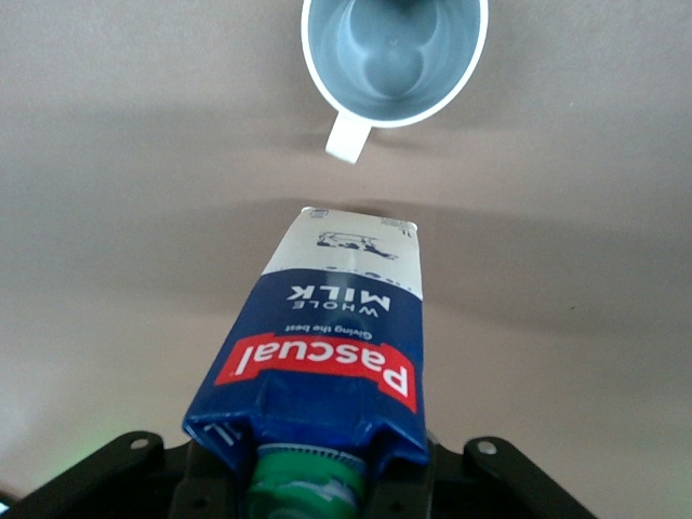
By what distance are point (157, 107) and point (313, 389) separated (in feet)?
0.920

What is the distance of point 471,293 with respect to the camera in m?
0.338

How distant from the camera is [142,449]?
111 millimetres

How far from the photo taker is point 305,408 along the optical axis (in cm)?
9.5

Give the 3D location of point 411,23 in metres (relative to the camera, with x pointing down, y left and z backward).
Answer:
(-0.150, -0.039, -0.259)

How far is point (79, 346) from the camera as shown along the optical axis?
41.2 cm

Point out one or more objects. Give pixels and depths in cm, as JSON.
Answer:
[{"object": "milk", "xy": [323, 346], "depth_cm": 11.0}]

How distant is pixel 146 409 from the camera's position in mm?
440

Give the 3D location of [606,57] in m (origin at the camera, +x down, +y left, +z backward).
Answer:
(-0.128, -0.159, -0.257)

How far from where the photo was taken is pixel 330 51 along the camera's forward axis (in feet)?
0.790

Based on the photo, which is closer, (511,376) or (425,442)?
(425,442)

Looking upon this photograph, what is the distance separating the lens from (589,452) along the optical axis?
400mm

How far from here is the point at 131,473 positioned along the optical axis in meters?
0.105

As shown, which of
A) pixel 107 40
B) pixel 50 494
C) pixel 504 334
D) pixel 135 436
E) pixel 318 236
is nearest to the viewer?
pixel 50 494

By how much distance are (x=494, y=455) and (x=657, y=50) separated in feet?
0.903

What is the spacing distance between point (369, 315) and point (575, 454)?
392 millimetres

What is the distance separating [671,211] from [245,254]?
0.319 meters

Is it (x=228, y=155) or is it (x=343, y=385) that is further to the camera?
(x=228, y=155)
